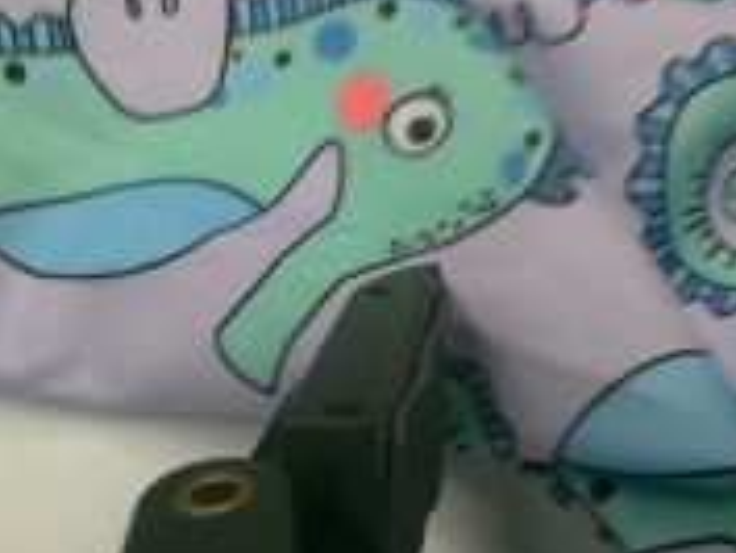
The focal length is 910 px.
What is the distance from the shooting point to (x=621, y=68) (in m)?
0.15

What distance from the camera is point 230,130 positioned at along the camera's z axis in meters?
0.14

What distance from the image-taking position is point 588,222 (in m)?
0.12

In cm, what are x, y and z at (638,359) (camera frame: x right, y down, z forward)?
(3.1, 1.0, 10.1)

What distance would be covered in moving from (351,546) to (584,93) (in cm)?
10.3

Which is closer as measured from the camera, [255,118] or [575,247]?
[575,247]

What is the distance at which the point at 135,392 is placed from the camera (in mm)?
115

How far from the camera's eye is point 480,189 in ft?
0.41

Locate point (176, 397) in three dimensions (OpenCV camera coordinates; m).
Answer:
(-0.022, 0.015, 0.115)

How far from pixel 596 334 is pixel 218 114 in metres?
0.07

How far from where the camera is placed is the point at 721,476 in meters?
0.09

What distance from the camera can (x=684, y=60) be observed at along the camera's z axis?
0.499 feet

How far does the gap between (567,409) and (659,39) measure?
0.08m

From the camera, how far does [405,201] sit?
127 mm

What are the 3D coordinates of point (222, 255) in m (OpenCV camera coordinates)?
(-0.018, -0.003, 0.126)

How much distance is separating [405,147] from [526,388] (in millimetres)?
43

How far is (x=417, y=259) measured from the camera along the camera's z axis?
0.396 ft

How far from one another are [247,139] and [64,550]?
0.201ft

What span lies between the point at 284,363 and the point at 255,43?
0.189ft

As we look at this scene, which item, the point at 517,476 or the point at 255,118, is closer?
the point at 517,476
